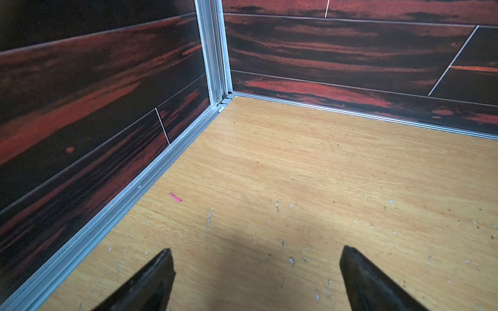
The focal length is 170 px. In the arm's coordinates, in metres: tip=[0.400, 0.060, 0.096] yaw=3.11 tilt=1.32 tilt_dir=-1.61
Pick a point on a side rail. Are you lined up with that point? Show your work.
Side rail: pixel (121, 205)
Spot straight below the gripper: (252, 301)
Offset right in the image ≈ -0.186 m
Offset up in the image ≈ 0.104 m
Image right, in the arm's axes = (cos(yaw), sin(yaw)) = (cos(3.11), sin(3.11)) = (-1.000, 0.032)
Image up, in the arm's axes = (-sin(yaw), cos(yaw)) = (-0.032, -1.000)
Move = offset right × image right + offset up × image up = -0.186 × (-1.000, 0.032) + 0.104 × (-0.032, -1.000) = (0.183, -0.110) m
Goal = tip + move = (0.400, 0.060) + (0.183, -0.110) = (0.583, -0.050) m
Distance to move = √(0.183² + (-0.110)²) = 0.214 m
Lined up (within 0.02 m)? 0.214 ≥ 0.02, so no
